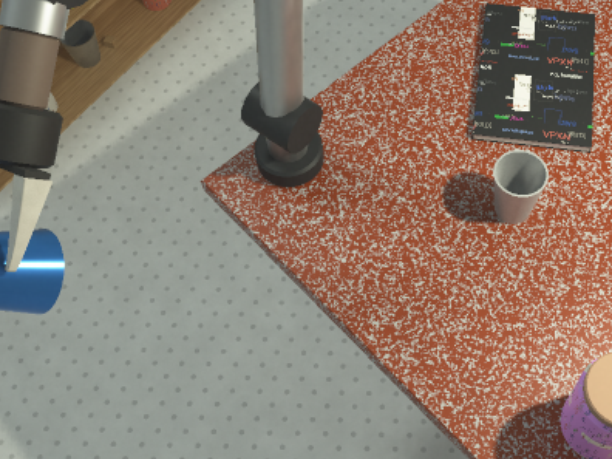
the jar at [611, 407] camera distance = 0.87 meters
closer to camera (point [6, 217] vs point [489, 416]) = Point [489, 416]
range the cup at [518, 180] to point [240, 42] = 1.34 meters
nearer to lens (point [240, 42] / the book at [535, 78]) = The book at [535, 78]
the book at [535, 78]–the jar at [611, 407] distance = 0.53 meters
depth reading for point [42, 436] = 1.87 meters
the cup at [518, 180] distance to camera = 1.12 meters
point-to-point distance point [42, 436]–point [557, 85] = 1.27 meters
